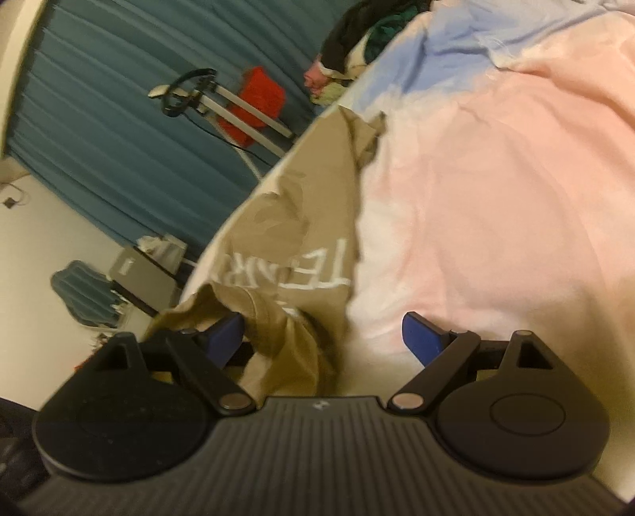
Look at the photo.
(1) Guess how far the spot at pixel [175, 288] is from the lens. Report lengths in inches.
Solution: Approx. 56 in
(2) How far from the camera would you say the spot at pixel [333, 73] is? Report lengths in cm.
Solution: Approx. 104 cm
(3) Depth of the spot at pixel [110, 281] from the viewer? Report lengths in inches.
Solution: Approx. 42 in
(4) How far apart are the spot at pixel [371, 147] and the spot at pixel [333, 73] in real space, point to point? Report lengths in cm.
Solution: Approx. 94 cm
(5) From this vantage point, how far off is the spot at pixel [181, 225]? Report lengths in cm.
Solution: Approx. 178 cm
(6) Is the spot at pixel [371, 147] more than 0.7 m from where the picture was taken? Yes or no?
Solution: No
